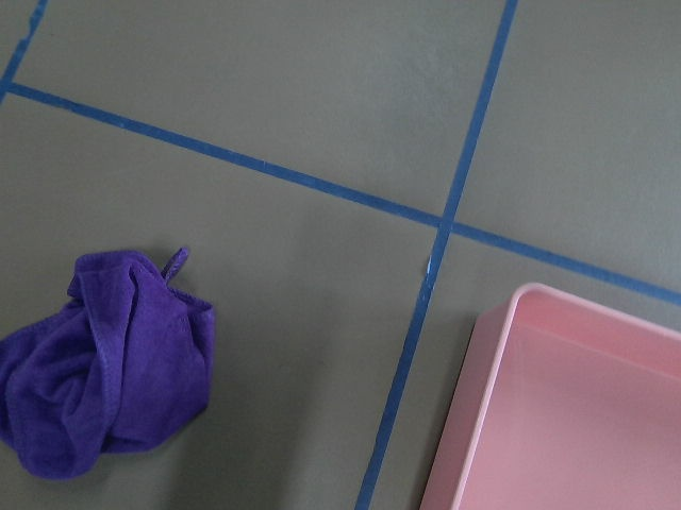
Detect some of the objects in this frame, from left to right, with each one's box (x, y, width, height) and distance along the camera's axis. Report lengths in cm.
- purple cloth: [0, 249, 214, 230], 33.8 cm
- pink plastic bin: [420, 284, 261, 226], 37.7 cm

